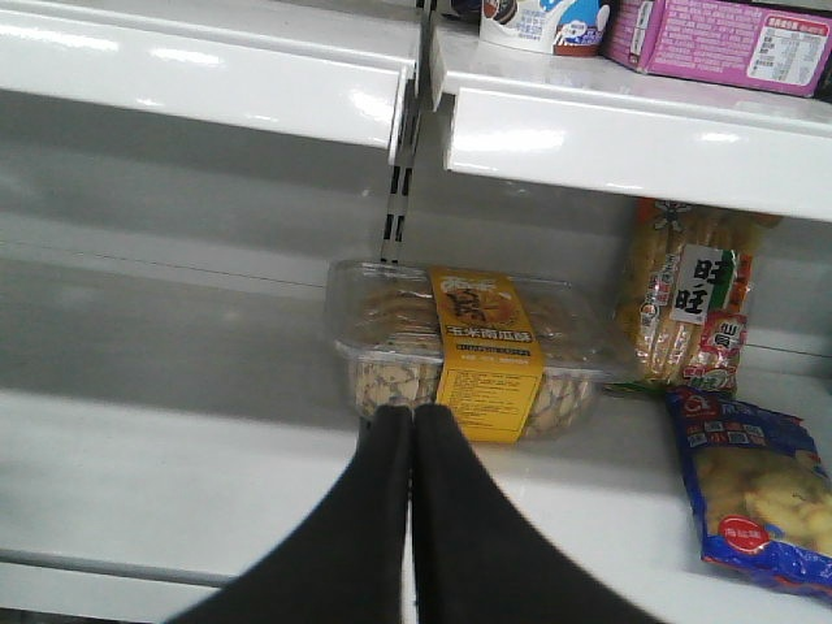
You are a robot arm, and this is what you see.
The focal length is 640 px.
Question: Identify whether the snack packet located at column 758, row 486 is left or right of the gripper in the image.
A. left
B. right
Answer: B

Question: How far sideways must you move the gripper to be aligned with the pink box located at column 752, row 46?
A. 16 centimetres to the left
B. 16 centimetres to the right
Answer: B

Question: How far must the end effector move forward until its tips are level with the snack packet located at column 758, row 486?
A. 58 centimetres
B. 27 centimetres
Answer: B

